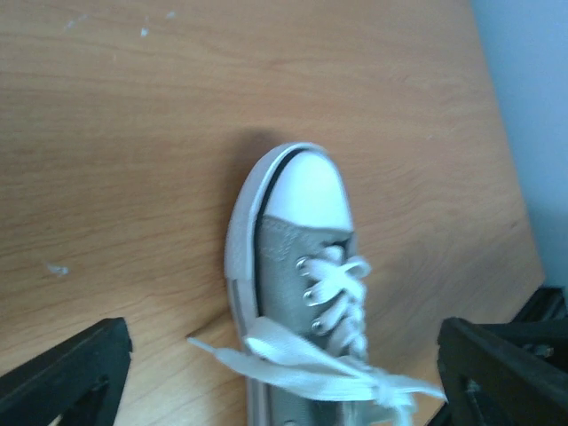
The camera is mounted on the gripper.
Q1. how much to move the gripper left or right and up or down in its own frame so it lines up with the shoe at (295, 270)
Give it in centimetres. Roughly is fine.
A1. Right: 1 centimetre, down: 3 centimetres

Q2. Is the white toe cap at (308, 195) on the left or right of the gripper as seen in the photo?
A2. Right

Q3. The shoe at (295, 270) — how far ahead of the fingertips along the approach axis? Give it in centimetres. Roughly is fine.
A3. 8 centimetres

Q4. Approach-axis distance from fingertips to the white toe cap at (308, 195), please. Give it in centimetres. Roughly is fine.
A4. 11 centimetres

